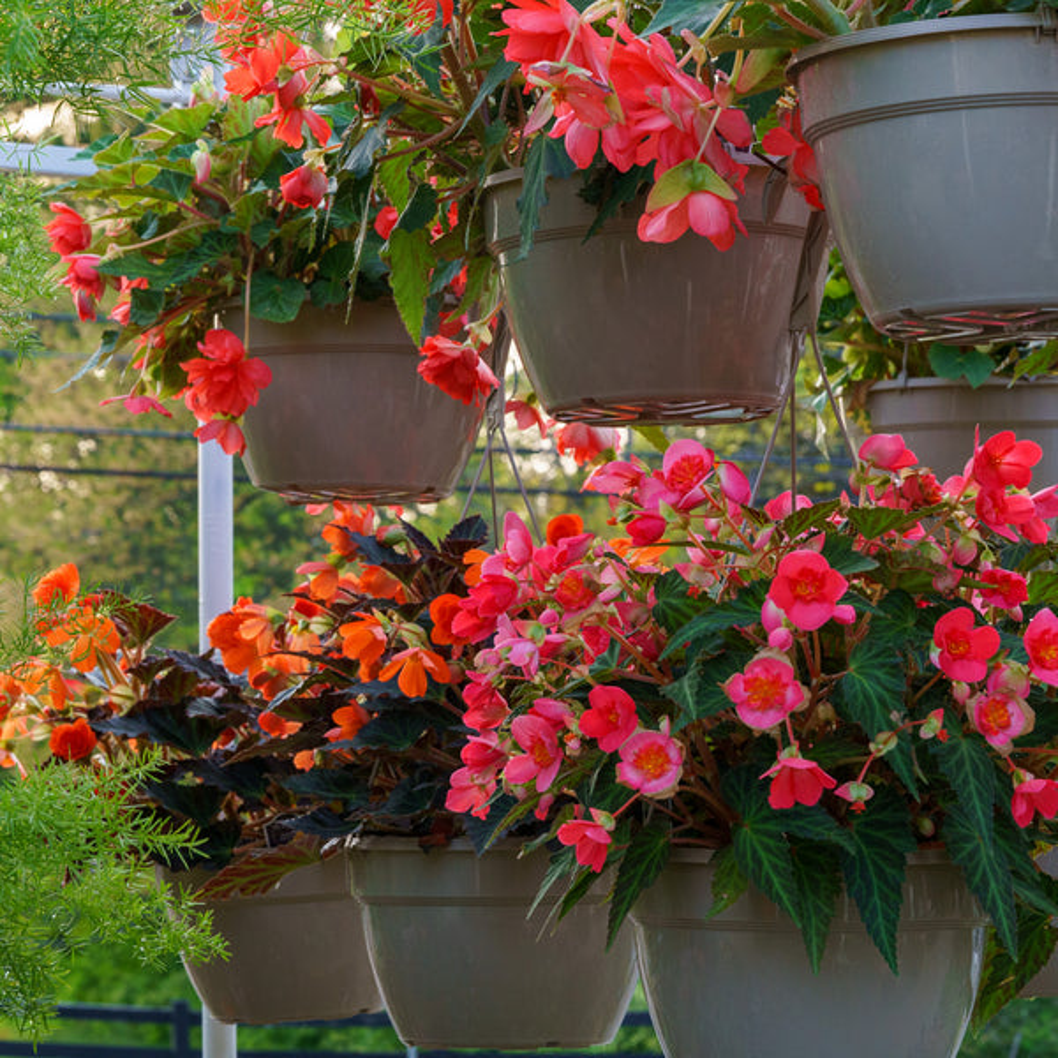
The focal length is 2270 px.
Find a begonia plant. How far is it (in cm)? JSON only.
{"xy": [281, 706], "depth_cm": 224.8}
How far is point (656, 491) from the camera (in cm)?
183.1
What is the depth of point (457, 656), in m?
2.167
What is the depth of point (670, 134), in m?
1.687
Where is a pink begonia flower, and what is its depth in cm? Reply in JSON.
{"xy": [693, 219], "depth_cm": 167.9}
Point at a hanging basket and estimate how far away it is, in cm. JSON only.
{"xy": [651, 305], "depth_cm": 192.6}
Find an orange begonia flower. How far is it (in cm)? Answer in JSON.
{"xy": [417, 670], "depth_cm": 210.3}
